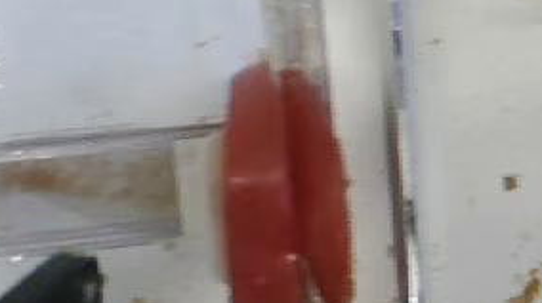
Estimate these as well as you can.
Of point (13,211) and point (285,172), point (285,172) is higher.
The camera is 28.6 centimeters above the table.
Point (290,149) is 6.7 centimeters above the table.
